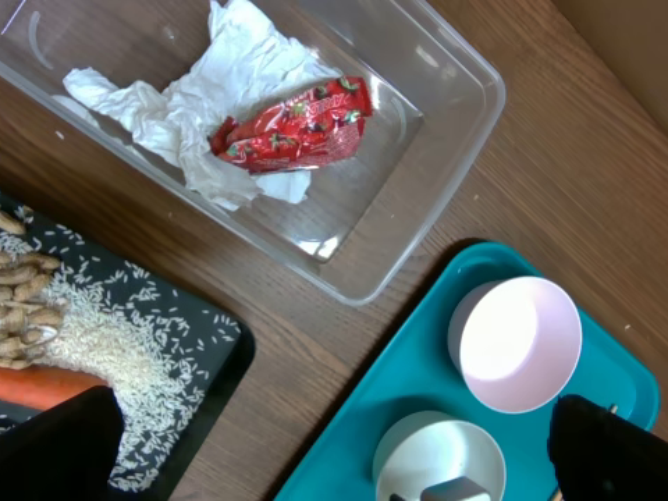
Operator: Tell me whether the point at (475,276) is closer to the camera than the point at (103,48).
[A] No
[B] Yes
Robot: [A] No
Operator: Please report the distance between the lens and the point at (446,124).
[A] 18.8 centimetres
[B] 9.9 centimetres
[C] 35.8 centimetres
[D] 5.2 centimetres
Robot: [C] 35.8 centimetres
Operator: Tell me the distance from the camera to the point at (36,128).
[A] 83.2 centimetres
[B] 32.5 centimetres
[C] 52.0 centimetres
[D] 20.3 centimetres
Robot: [B] 32.5 centimetres
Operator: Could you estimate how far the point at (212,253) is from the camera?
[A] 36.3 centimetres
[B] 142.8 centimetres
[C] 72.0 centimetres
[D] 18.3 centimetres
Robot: [A] 36.3 centimetres
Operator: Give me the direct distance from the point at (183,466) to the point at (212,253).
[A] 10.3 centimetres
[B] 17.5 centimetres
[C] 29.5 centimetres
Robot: [B] 17.5 centimetres
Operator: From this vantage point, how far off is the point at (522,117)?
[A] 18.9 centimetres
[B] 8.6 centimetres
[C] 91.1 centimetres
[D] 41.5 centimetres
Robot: [D] 41.5 centimetres
